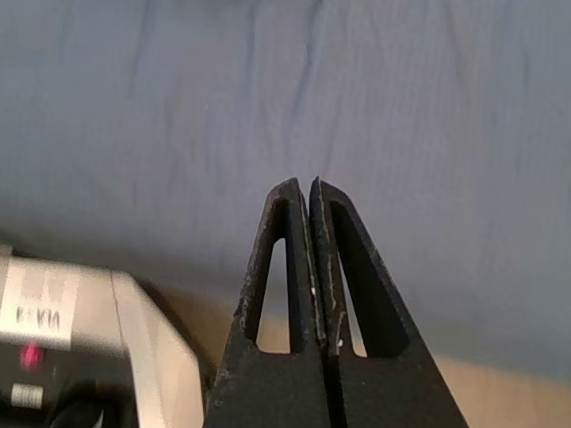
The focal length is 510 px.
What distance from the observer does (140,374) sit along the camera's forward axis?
28.92 inches

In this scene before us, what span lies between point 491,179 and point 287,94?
0.159 metres

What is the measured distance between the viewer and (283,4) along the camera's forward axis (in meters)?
0.384

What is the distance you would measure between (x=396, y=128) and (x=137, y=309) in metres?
0.529

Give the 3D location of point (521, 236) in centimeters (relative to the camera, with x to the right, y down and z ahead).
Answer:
(16.8, 1.6, 37.3)

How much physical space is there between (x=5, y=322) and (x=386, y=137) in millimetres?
650

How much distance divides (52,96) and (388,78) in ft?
0.837

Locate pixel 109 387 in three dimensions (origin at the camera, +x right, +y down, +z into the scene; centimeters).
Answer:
(-25.2, 24.8, 72.2)

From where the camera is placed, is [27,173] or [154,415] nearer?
[27,173]

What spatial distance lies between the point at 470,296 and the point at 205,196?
0.698 feet

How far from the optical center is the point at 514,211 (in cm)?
37.2

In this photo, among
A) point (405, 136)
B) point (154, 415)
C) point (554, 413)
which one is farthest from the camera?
point (554, 413)

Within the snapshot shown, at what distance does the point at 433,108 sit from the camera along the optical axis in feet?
1.228

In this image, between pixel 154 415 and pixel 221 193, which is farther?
pixel 154 415

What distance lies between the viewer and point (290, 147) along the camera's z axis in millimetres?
376

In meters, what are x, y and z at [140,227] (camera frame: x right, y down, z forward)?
(-0.117, 0.010, 0.407)

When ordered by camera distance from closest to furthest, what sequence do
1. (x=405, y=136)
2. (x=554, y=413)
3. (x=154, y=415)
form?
1. (x=405, y=136)
2. (x=154, y=415)
3. (x=554, y=413)

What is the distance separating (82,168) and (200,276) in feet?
0.440

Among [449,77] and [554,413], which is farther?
[554,413]

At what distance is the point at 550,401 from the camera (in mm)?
1028

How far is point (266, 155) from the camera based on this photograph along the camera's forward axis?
378mm

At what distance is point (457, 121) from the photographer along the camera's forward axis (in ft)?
1.226

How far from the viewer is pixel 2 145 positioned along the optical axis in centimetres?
38.2
